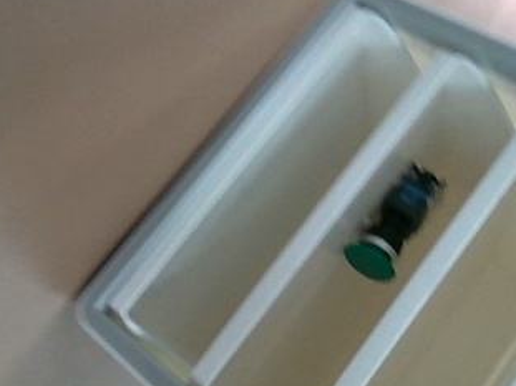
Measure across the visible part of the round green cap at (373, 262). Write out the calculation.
Actual size ≈ 3.6 cm
Endpoints: (345, 248), (394, 273)
Size in the image = √((394 − 345)² + (273 − 248)²) = 55 px
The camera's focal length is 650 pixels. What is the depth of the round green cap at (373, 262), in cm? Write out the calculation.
Depth = focal length × actual size ÷ size in the image = 650 × 3.6 ÷ 55 = 42.5 cm
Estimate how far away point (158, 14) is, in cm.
30.3
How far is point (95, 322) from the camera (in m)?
0.371
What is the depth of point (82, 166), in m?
0.322
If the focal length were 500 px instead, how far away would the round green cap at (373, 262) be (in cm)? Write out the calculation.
Depth = focal length × actual size ÷ size in the image = 500 × 3.6 ÷ 55 = 32.7 cm
